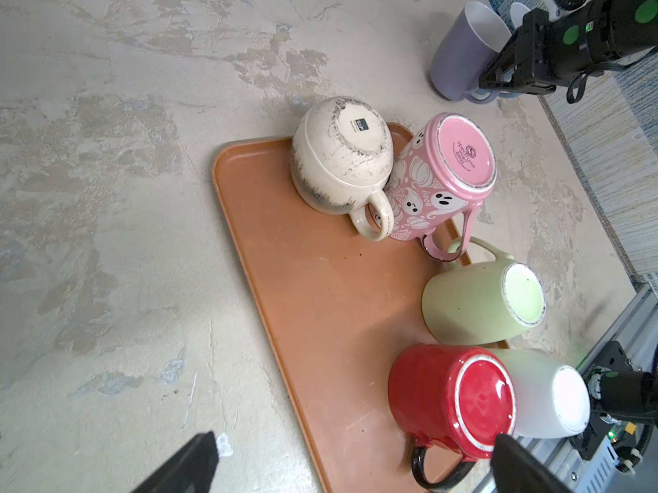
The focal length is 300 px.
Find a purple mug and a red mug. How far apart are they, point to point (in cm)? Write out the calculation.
Purple mug: at (474, 41), depth ≈ 38.6 cm
Red mug: at (451, 390), depth ≈ 23.7 cm
Difference across the image ≈ 37.3 cm
Depth difference = 38.6 - 23.7 = 14.9 cm
Straight-line distance = sqrt(difference across the image^2 + depth difference^2) = sqrt(37.3^2 + 14.9^2) = 40.2 cm
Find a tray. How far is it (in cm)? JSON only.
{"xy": [337, 287], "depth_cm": 31.0}
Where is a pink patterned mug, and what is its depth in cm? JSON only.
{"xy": [442, 178], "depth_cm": 25.7}
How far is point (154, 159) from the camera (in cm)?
27.2
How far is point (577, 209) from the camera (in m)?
0.563
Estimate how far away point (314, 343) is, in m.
0.286
